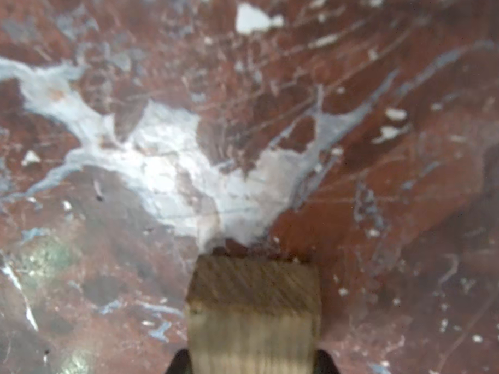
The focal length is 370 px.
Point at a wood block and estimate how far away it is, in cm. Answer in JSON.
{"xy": [252, 301], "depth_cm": 8.1}
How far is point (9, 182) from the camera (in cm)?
9.2
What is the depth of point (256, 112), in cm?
7.6
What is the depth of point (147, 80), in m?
0.08
